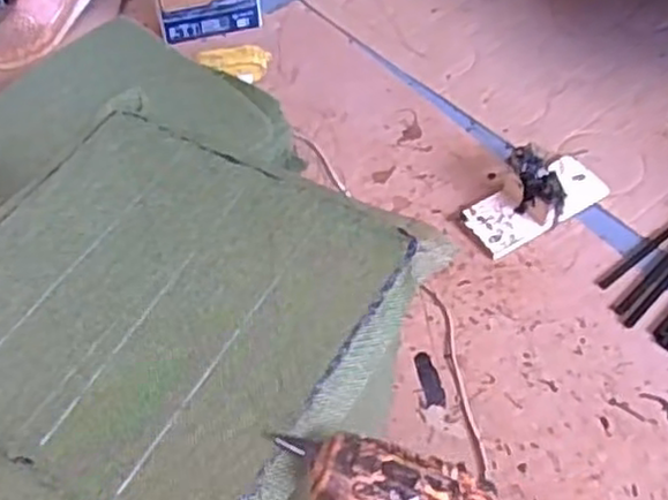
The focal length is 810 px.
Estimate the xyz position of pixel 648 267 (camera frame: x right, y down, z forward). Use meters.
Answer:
(0.396, 0.023, 1.057)

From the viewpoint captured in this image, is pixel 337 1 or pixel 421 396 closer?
pixel 421 396

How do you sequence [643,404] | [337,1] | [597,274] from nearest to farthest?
[643,404] → [597,274] → [337,1]

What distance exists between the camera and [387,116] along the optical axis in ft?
4.072

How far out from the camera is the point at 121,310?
1.732 feet

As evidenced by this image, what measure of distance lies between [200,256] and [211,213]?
0.040 metres

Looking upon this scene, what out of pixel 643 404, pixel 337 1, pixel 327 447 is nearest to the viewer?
pixel 327 447

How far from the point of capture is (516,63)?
4.297 ft

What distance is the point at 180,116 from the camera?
102.1cm

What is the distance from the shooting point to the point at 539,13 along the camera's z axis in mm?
1397

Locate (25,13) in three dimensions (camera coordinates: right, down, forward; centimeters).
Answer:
(-51.5, -39.6, 132.7)

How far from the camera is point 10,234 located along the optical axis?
1.861 ft

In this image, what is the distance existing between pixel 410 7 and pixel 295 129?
345 mm

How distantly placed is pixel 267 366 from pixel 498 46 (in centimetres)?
96.9

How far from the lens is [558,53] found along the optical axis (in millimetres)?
1331

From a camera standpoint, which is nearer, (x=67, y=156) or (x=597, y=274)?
(x=67, y=156)

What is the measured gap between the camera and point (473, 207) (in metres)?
1.113

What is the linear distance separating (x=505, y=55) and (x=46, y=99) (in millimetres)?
712

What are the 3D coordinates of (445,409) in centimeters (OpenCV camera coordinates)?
(12.8, 18.4, 93.9)

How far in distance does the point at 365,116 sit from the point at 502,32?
29.4cm

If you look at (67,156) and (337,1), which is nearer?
(67,156)

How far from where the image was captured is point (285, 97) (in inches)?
49.59

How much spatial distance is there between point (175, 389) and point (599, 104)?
951 mm
